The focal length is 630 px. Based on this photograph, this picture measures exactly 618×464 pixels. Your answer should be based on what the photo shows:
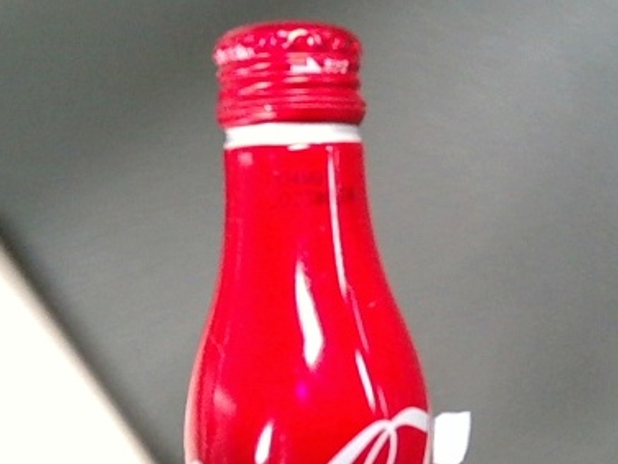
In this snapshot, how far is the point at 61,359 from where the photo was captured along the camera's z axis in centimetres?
35.9

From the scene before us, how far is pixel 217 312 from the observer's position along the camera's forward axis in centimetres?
11.3

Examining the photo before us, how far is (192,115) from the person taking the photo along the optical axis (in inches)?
14.01

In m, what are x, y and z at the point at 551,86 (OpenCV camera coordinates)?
(0.133, -0.080, 0.345)

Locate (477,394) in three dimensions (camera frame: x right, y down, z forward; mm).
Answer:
(96, 92, 347)

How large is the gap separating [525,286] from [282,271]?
27.2 centimetres

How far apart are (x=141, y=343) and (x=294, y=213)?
275 mm

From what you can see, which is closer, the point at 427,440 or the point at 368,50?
the point at 427,440

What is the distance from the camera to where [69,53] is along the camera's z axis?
36.0cm

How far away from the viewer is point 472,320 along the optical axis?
347 millimetres

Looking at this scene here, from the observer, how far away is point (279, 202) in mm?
107

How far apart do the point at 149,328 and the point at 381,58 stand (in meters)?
0.197

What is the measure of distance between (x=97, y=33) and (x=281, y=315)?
301 mm

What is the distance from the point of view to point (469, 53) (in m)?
0.347

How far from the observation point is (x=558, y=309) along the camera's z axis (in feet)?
1.131

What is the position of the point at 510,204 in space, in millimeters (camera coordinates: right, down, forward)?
(112, -15, 346)

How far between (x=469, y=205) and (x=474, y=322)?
0.065 meters

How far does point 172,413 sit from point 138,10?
8.77 inches

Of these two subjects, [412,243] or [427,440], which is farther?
[412,243]

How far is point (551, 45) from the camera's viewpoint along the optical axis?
0.345 metres
